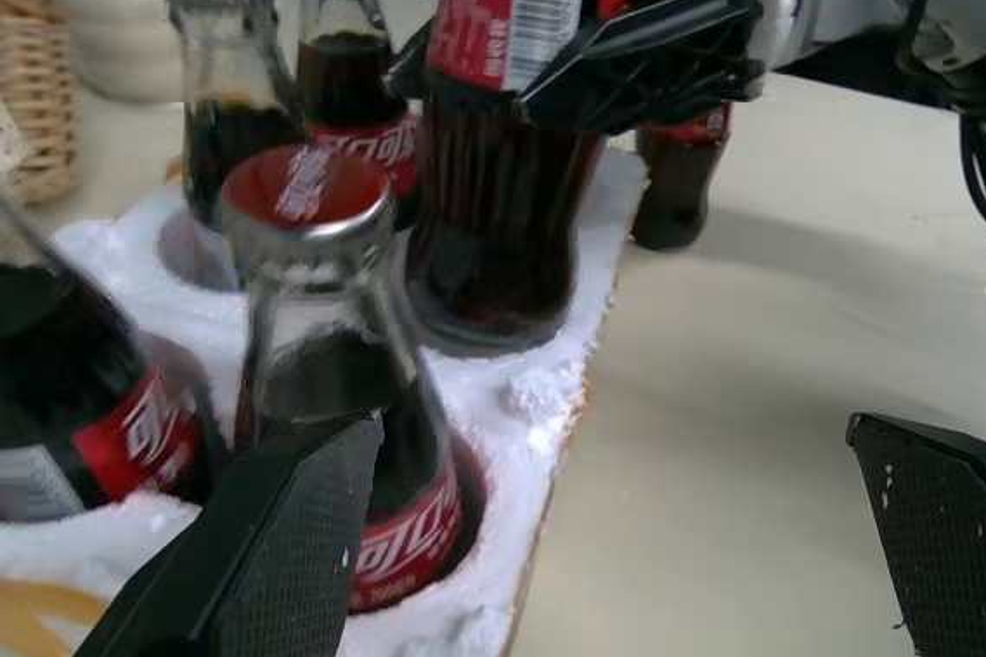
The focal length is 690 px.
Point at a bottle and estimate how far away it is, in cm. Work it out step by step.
Location: (333, 352)
Edge pixels: (239, 399), (419, 356)
Apparent span = √((419 - 239)² + (399 - 356)²) = 185 px
Actual span ≈ 3.8 cm
Depth = focal length · actual span / apparent span = 690 · 3.8 / 185 = 14.2 cm
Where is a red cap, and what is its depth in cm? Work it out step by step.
Location: (290, 188)
Edge pixels: (224, 186), (387, 186)
Apparent span = 387 - 224 = 163 px
Actual span ≈ 2.6 cm
Depth = focal length · actual span / apparent span = 690 · 2.6 / 163 = 11.0 cm
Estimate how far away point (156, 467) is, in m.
0.169
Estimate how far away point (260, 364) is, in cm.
13.2
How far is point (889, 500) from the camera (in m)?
0.092
